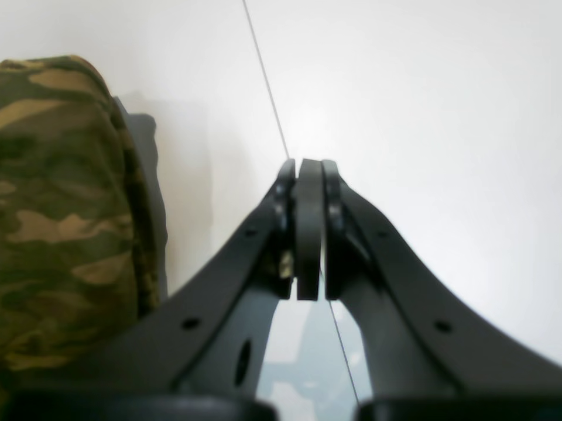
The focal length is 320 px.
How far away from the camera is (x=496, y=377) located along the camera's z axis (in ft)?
0.145

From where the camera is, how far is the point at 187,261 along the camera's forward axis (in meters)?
0.256

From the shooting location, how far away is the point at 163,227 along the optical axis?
25.9 cm

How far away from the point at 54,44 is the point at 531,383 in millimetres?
342

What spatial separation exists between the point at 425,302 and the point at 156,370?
0.048m

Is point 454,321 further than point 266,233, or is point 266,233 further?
point 266,233

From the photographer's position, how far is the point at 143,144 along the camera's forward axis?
25.9 centimetres

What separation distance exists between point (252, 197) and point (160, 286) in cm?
10.0

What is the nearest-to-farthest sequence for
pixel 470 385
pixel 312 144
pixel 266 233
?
pixel 470 385
pixel 266 233
pixel 312 144

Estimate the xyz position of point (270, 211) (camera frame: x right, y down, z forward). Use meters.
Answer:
(-0.003, 0.000, 0.092)

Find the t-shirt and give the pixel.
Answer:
(40,204)

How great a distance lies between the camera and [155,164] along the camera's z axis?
258 millimetres

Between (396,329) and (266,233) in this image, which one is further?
(266,233)

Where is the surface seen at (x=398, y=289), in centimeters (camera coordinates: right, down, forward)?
(2.4, 1.6, 6.3)

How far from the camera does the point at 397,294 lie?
0.062m

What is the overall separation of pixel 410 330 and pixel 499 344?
0.014 metres

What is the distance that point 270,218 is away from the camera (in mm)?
89

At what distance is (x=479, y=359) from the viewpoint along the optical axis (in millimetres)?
47
